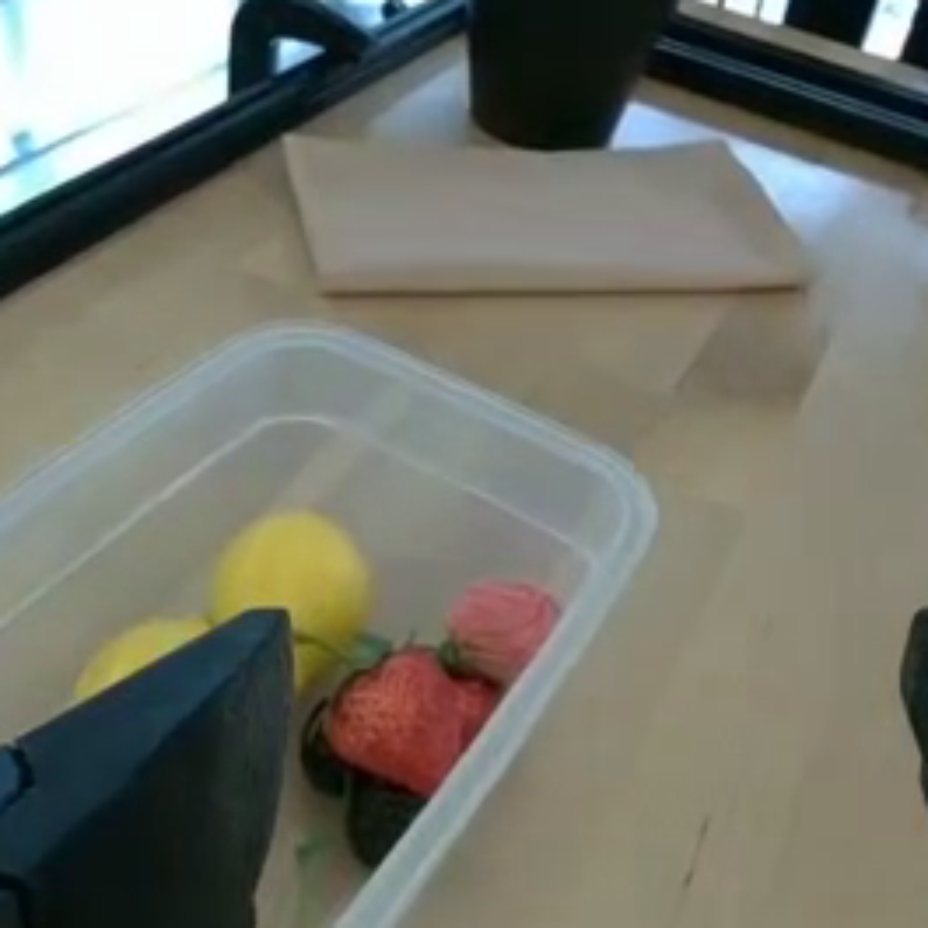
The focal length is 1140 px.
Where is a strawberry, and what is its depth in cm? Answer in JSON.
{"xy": [509, 611], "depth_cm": 28.3}
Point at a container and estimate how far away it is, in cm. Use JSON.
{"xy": [306, 421], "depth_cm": 31.0}
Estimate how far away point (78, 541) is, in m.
0.26
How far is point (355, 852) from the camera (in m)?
0.28
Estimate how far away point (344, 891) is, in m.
0.27
